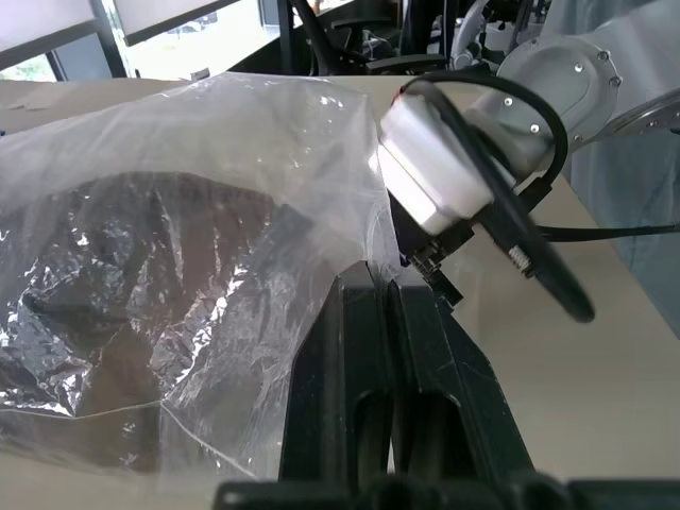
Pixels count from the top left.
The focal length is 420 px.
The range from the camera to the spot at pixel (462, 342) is 69 millimeters.
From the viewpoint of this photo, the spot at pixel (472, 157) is 149 millimeters away.
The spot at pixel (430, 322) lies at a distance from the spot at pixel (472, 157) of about 96 millimeters.
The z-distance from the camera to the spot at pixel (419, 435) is 64 millimeters.
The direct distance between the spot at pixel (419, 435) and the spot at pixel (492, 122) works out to 172 millimeters.
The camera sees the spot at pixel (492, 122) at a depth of 197 millimeters.
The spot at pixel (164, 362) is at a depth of 139 millimeters.
